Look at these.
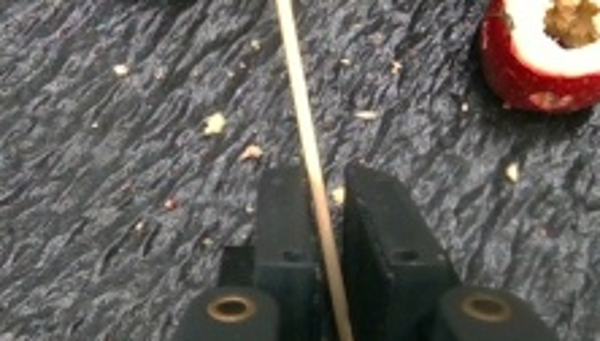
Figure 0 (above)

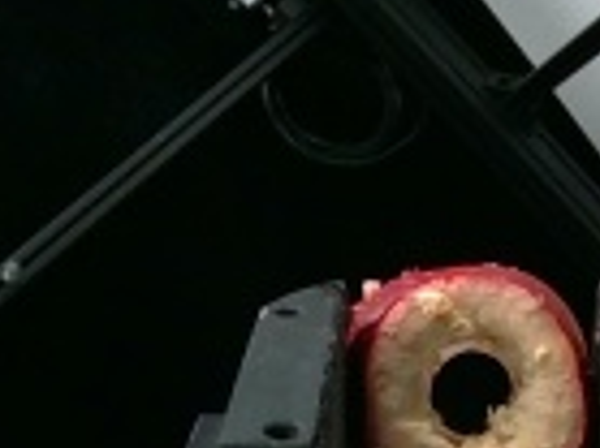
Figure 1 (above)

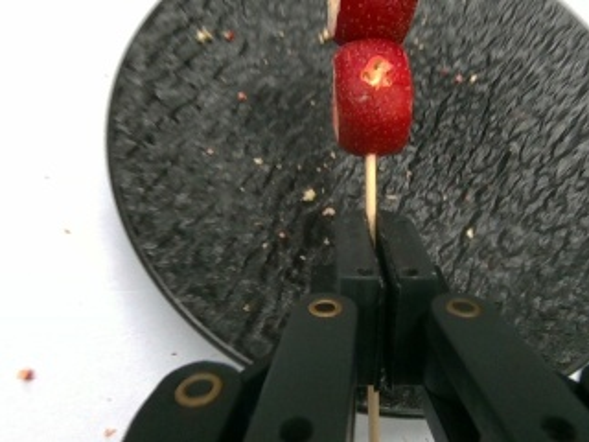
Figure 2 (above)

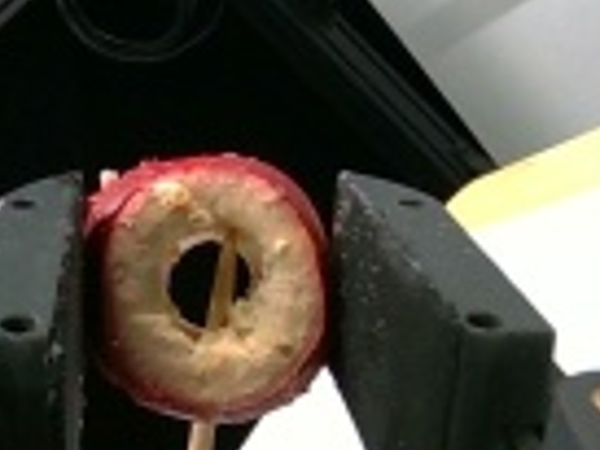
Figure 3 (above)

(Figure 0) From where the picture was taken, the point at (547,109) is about 11.9cm away.
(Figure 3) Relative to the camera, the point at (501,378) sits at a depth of 7.2cm.
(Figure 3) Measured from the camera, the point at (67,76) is 134.5cm away.
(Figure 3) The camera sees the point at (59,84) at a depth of 133.0cm.
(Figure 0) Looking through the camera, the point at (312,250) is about 7.7cm away.
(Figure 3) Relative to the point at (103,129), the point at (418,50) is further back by 39.7cm.
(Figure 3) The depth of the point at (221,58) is 148.5cm.
